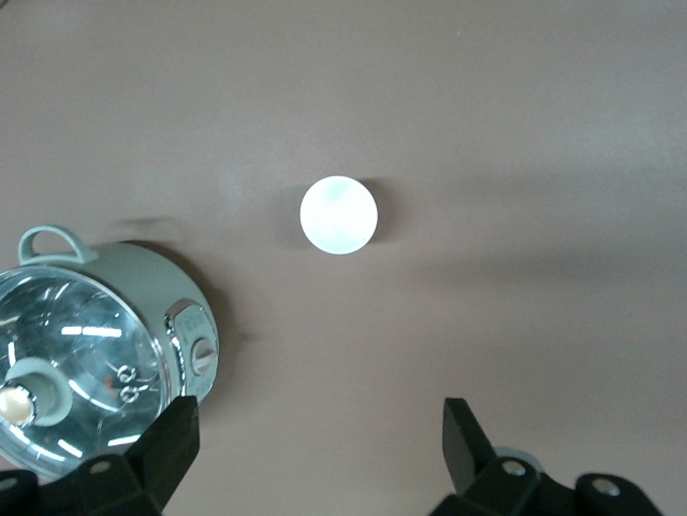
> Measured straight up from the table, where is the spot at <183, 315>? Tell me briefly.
Its height is 8.9 cm.
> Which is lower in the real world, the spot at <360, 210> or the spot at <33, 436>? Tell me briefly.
The spot at <360, 210> is lower.
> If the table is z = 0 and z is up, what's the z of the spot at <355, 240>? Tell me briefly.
Its height is 7.9 cm.
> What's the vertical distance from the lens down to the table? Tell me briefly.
It's 49.3 cm up.
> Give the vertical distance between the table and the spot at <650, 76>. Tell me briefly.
Its height is 0.0 cm.
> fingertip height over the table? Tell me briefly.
The tips are 34.5 cm up.
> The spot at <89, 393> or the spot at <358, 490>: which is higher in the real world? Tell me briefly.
The spot at <89, 393> is higher.
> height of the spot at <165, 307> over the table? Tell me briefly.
Its height is 10.1 cm.
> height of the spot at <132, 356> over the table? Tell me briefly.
Its height is 6.5 cm.
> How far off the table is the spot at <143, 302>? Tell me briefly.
Its height is 11.9 cm.
